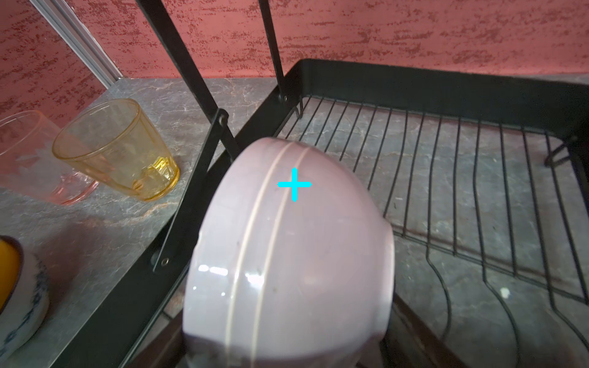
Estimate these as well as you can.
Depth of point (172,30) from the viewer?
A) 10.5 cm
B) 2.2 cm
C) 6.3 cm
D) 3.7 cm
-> A
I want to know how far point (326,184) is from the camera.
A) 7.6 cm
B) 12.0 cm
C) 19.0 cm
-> A
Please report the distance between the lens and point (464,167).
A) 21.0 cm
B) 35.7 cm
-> A
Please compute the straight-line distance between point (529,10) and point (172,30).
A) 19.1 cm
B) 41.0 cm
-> B
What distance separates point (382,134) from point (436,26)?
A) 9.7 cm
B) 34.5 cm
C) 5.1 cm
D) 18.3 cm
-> D
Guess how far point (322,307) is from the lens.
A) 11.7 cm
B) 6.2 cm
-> B
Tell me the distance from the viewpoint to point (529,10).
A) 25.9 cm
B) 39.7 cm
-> A
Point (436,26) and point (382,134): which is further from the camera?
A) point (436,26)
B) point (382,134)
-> A
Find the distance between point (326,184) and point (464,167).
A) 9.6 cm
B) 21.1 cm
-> B
